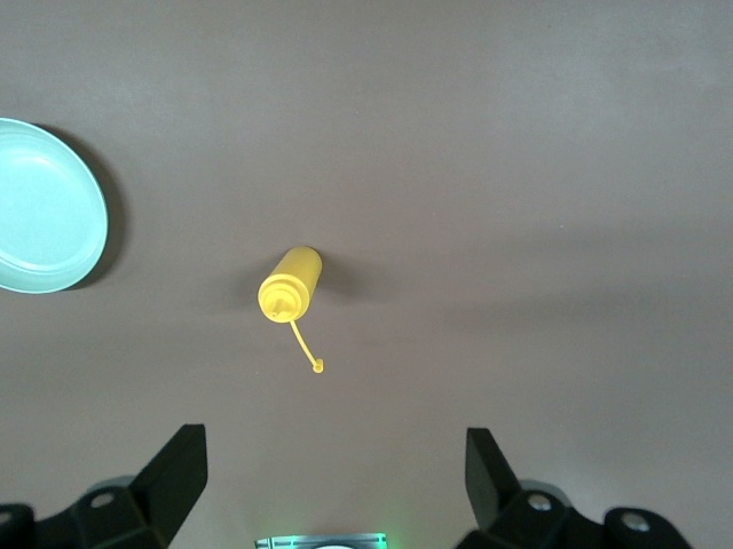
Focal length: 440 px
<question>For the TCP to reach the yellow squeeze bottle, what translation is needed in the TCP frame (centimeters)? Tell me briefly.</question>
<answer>6.2 centimetres to the left, 1.8 centimetres up and 24.3 centimetres forward from the fingertips.</answer>
